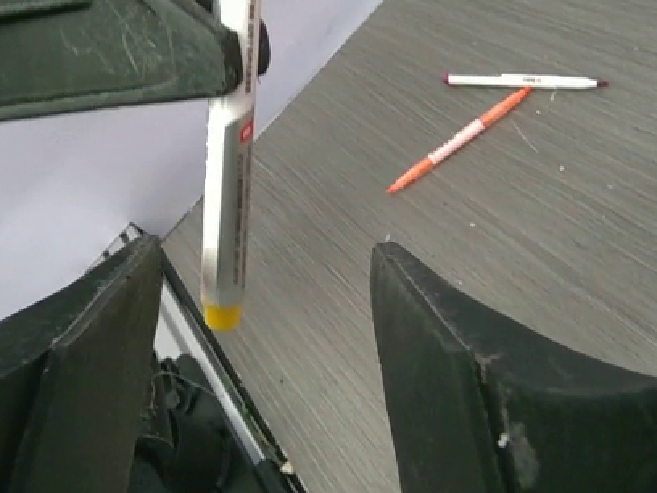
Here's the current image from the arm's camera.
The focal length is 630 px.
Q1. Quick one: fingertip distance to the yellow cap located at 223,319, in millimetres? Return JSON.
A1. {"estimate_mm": 20}

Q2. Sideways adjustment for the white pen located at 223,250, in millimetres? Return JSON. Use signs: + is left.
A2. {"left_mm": 9}

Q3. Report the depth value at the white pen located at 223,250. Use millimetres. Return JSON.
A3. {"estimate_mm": 147}

